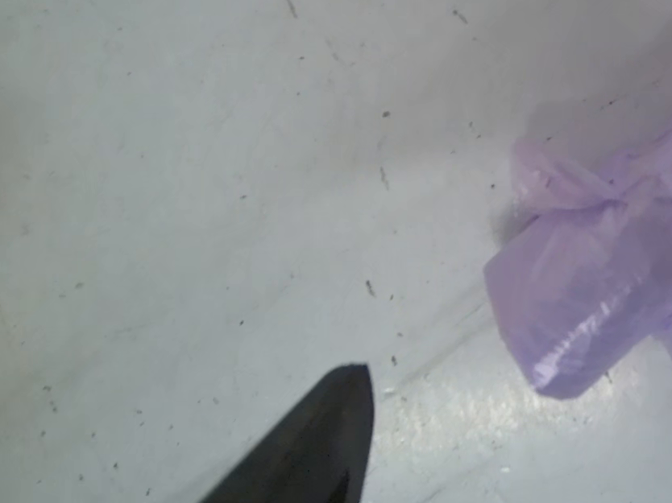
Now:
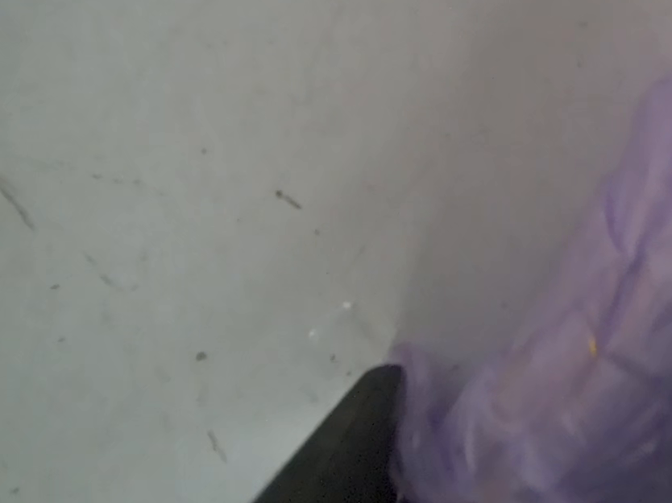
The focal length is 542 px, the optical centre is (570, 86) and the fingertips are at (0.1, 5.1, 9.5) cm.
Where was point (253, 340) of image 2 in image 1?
[421, 107]
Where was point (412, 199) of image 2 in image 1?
[537, 24]
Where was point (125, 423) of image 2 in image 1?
[327, 155]
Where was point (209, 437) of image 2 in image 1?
[380, 170]
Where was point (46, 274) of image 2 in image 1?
[298, 49]
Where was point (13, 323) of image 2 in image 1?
[270, 79]
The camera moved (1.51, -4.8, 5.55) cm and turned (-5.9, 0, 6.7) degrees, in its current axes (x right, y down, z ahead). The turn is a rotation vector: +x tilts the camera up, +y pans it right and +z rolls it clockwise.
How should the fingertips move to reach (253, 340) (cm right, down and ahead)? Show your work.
Same point in image 1: (421, 107)
Lens distortion: small
Corrected for the turn = (421, 107) rotated by (5.9, 0, -6.7) degrees = (421, 69)
Shift in y = 69 - 340 = -271 px
Pixels from centre = 69 - 86 = -17 px
Depth = (focal length * move down - pixels from centre * move ahead) / shift = (542 * (-4.8) - (-17) * 5.55) / (-271) = (-2601.6 - (-94.35)) / (-271) = -2507.25 / (-271) = 9.3 cm
Right of the camera ~ -5.4 cm
Down from the camera ~ 4.1 cm
From the fingertips = (right, down, depth) - fingertips = (-5.4, 4.1, 9.3) - (0.1, 5.1, 9.5) = (-5.5, -1.0, -0.2) cm
Between the fingers? no
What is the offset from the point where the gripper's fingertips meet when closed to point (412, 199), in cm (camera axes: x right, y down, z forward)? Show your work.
Same point in image 1: (537, 24)
Lens distortion: small
Corrected for the turn = (537, 24) rotated by (5.9, 0, -6.7) degrees = (526, -29)
Shift in y = -29 - 199 = -228 px
Pixels from centre = -29 - 86 = -115 px
Depth = (focal length * move down - pixels from centre * move ahead) / shift = (542 * (-4.8) - (-115) * 5.55) / (-228) = (-2601.6 - (-638.25)) / (-228) = -1963.35 / (-228) = 8.6 cm
Right of the camera = (x - centre x) * depth / focal length = (412 - 570) * 8.6 / 542 = -2.5 cm
Down from the camera = (y - centre y) * depth / focal length = (199 - 86) * 8.6 / 542 = 1.8 cm
From the fingertips = (right, down, depth) - fingertips = (-2.5, 1.8, 8.6) - (0.1, 5.1, 9.5) = (-2.6, -3.3, -0.9) cm
Between the fingers? no
